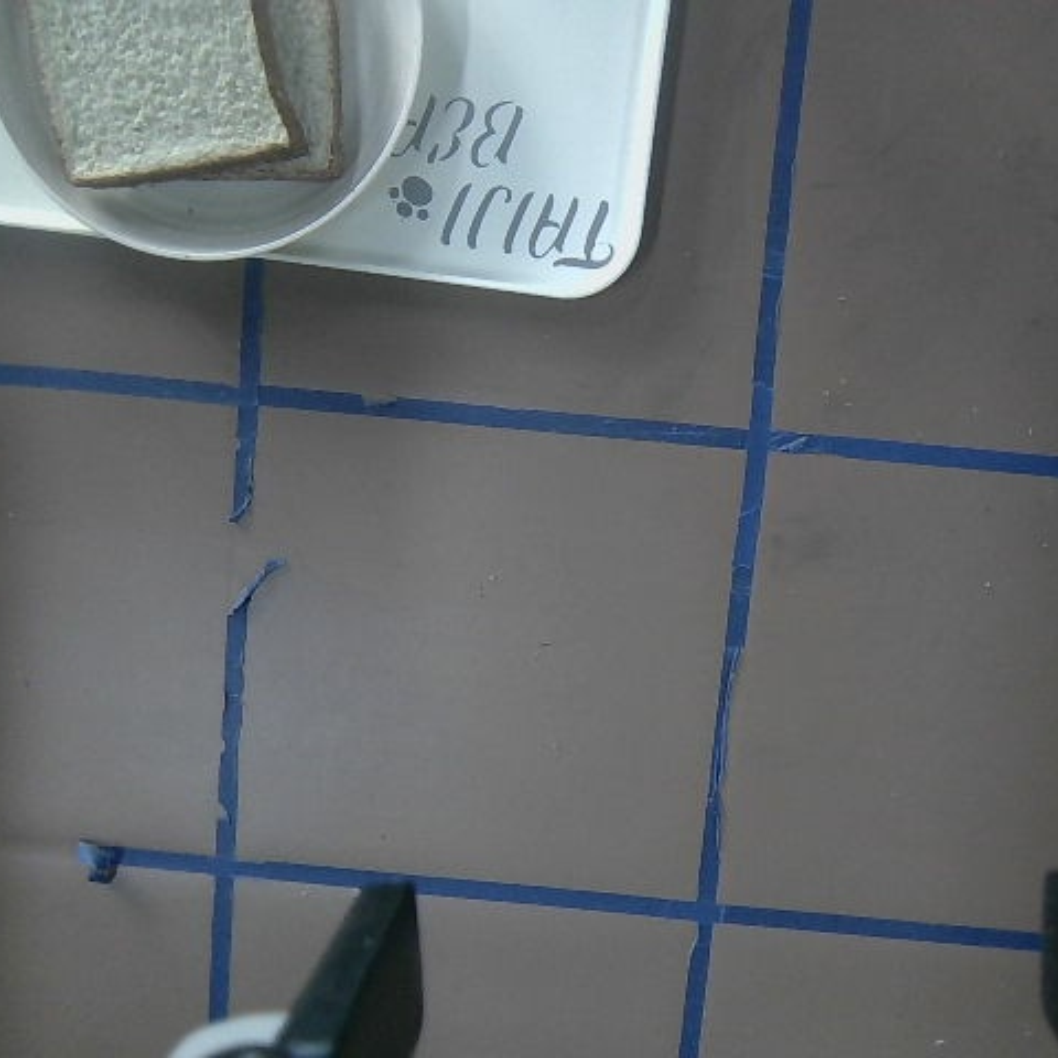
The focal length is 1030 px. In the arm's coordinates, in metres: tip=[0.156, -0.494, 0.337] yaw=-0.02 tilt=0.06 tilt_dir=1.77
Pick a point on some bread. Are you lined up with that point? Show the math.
Bread: at (166, 89)
Where the gripper would land: (684, 611)
Offset right in the image ≈ -0.218 m
Offset up in the image ≈ 0.237 m
Image right, in the arm's axes = (cos(yaw), sin(yaw)) = (cos(-0.02), sin(-0.02)) = (1.000, -0.020)
Image up, in the arm's axes = (-sin(yaw), cos(yaw)) = (0.020, 1.000)
Move = offset right × image right + offset up × image up = -0.218 × (1.000, -0.020) + 0.237 × (0.020, 1.000) = (-0.213, 0.241) m
New position = tip + move = (0.156, -0.494) + (-0.213, 0.241) = (-0.057, -0.253) m
Distance to move = √((-0.213)² + 0.241²) = 0.322 m
Lined up (within 0.02 m)? 0.322 ≥ 0.02, so no
